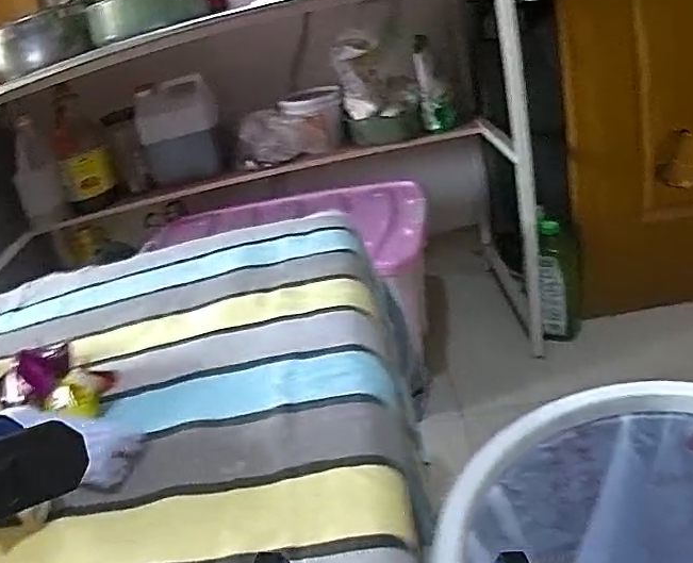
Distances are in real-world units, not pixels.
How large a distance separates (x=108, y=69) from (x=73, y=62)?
16.44 inches

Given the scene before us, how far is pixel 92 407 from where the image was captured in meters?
0.370

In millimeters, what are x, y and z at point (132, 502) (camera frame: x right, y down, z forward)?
(-108, 106, 301)

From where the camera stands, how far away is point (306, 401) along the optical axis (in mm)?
349

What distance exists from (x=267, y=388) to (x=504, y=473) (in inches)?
5.51

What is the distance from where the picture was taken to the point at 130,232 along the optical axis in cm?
141.2

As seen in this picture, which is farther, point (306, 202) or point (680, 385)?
point (306, 202)

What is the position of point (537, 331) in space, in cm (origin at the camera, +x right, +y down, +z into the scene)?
(35.4, 8.7, 118.6)

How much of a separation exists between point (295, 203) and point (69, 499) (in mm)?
999

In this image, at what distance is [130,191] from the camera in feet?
4.445

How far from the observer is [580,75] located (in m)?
1.093

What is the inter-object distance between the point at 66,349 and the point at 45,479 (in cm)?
27.2

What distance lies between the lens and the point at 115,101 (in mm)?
1328

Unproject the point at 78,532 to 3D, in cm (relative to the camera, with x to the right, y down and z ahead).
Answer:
(-13.5, 11.8, 28.7)

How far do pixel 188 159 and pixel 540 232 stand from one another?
2.312 ft

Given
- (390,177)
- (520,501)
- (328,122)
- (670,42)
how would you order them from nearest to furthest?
(520,501), (670,42), (328,122), (390,177)

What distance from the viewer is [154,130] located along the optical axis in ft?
4.188

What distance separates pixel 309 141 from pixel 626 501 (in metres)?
1.047

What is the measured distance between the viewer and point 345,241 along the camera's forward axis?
55.0 cm

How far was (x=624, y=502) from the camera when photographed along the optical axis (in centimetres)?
36.8

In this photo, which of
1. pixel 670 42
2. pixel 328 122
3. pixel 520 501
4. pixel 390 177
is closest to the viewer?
pixel 520 501

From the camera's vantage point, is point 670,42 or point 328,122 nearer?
point 670,42

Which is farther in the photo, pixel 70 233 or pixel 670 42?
pixel 70 233
